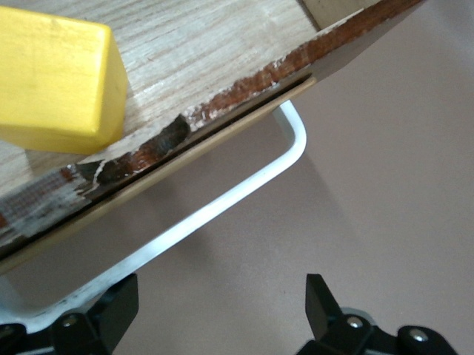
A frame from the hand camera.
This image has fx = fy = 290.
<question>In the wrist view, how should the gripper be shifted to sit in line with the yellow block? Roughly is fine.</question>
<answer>About 6 centimeters left and 11 centimeters up.</answer>
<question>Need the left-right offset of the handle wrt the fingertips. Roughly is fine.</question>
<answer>7 centimeters left to line up with the handle.</answer>
